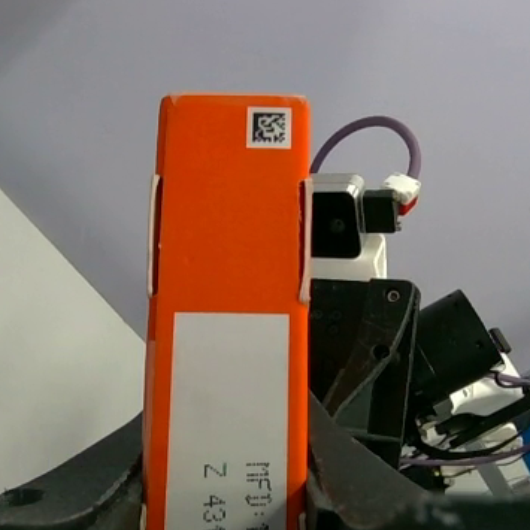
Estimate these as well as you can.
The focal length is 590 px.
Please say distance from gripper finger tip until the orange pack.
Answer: 2.7 inches
